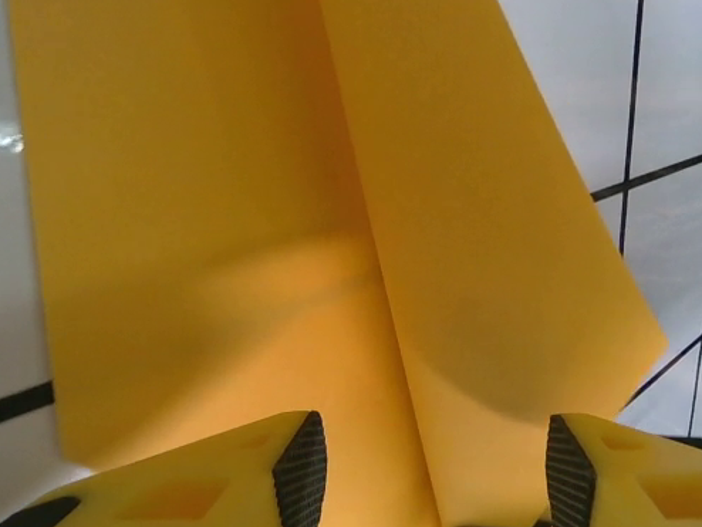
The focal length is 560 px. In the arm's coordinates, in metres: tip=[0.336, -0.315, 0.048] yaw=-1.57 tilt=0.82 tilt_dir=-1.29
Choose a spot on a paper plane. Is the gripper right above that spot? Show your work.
Paper plane: pixel (260, 174)
Spot straight below the gripper: (310, 363)
Error right in the image ≈ -0.008 m
Error up in the image ≈ 0.041 m
Image right, in the arm's axes = (cos(yaw), sin(yaw)) = (cos(-1.57), sin(-1.57)) = (0.001, -1.000)
Image up, in the arm's axes = (-sin(yaw), cos(yaw)) = (1.000, 0.001)
Move = error right × image right + error up × image up = -0.008 × (0.001, -1.000) + 0.041 × (1.000, 0.001) = (0.041, 0.008) m
New position = tip + move = (0.336, -0.315) + (0.041, 0.008) = (0.377, -0.307) m
Length of the move = √(0.041² + 0.008²) = 0.042 m
Lined up (within 0.02 m)? 0.042 ≥ 0.02, so no
